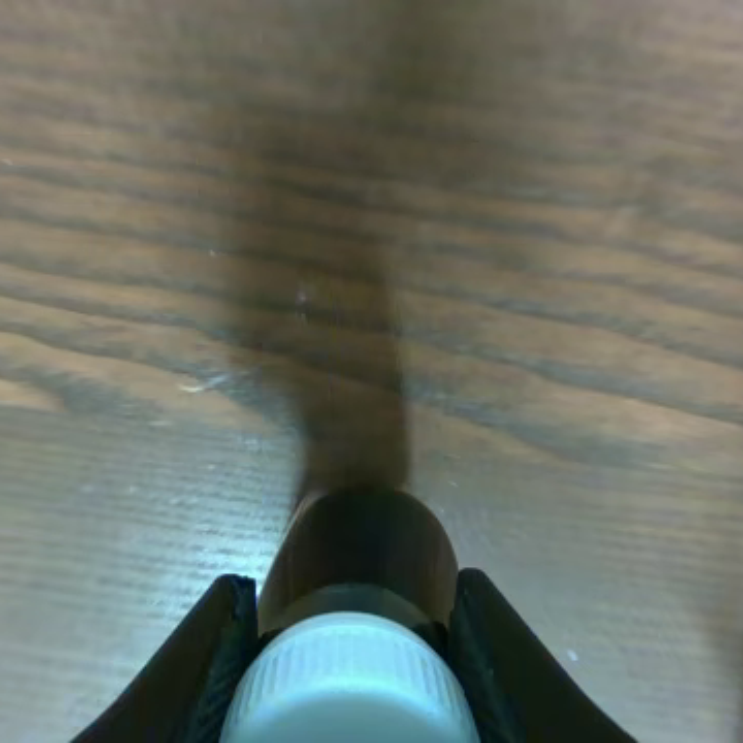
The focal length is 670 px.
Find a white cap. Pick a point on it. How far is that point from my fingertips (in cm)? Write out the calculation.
Where the fingertips would meet: at (327, 610), depth ~ 9.5 cm
White cap: at (349, 682), depth ~ 6.5 cm
Forward = object depth - fingertip depth = 6.5 - 9.5 = -3.0 cm
Right of the fingertips ~ 0.2 cm
Down from the fingertips ~ -0.4 cm
Straight-line distance = sqrt(forward**2 + right**2 + down**2) = sqrt((-3.0)**2 + 0.2**2 + (-0.4)**2) = 3.0 cm
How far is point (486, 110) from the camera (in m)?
0.180
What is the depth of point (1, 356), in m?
0.184
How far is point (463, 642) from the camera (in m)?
0.072
